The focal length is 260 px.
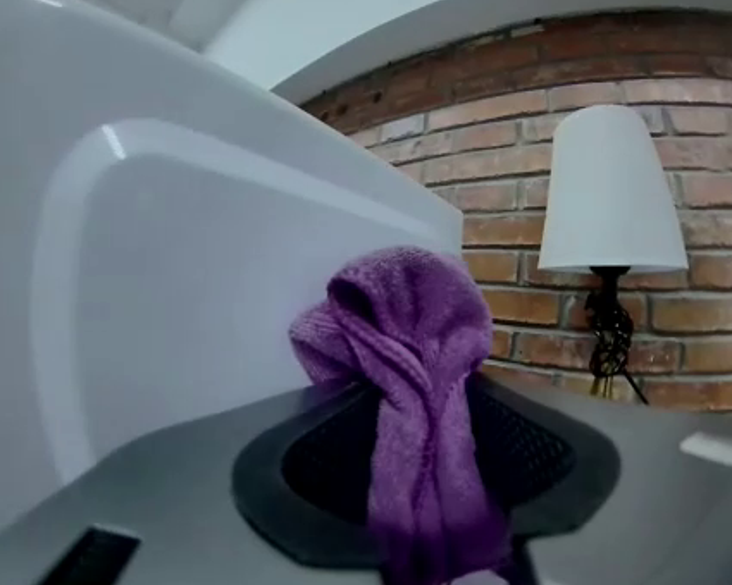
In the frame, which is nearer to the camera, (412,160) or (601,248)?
(601,248)

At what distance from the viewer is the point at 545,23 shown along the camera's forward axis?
0.257 m

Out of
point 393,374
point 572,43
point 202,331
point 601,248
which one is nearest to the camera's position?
point 202,331

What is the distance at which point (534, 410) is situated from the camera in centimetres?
6.0

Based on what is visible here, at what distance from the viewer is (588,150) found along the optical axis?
168mm

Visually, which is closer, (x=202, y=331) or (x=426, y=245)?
(x=202, y=331)

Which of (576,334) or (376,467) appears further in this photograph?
(576,334)

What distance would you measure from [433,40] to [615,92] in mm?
370

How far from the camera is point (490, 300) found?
37.9 centimetres

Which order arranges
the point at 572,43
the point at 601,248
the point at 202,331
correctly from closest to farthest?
the point at 202,331 < the point at 601,248 < the point at 572,43

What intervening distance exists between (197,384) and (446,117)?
53.8cm

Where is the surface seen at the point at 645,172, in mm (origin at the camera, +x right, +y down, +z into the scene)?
(248, -99, 135)

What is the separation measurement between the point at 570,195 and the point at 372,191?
0.207m

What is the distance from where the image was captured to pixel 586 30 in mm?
212

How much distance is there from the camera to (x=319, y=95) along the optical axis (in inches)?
25.00

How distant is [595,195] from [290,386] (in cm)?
26.9

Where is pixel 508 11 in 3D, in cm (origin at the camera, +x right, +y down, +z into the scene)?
(22.8, -49.0, 24.6)

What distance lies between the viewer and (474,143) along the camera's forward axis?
0.382 meters

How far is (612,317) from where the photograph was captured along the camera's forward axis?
20.1cm

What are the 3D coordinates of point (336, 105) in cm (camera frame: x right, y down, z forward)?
(-10.2, -51.4, 61.9)

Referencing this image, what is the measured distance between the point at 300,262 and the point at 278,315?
0.023m

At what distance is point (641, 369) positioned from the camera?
236mm
